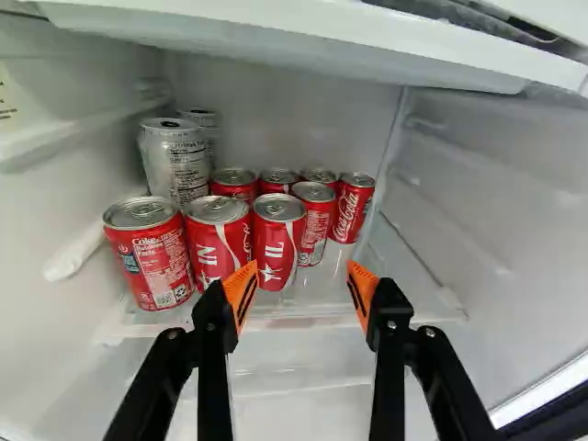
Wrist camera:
Operator: Say the depth of the foremost red can at (143,227).
Robot: 0.169 metres
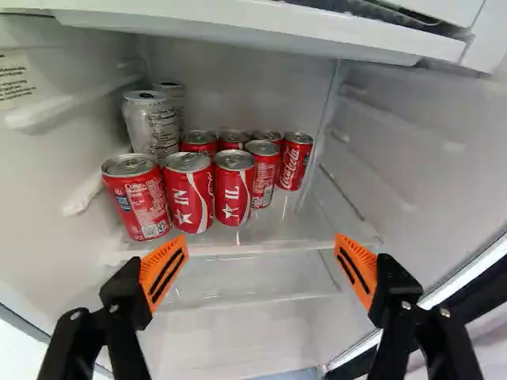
Operator: Say the depth of the foremost red can at (131,174).
Robot: 0.196 metres
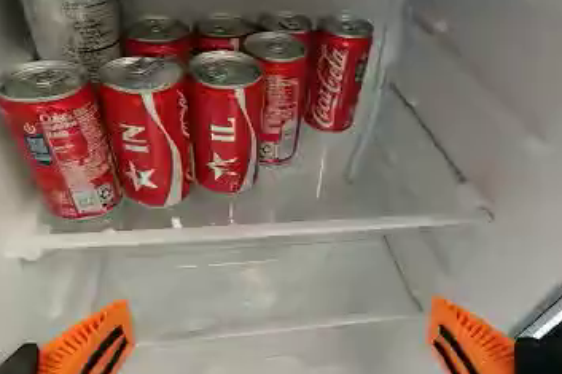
Operator: Say the depth of the foremost red can at (45,97).
Robot: 0.228 metres
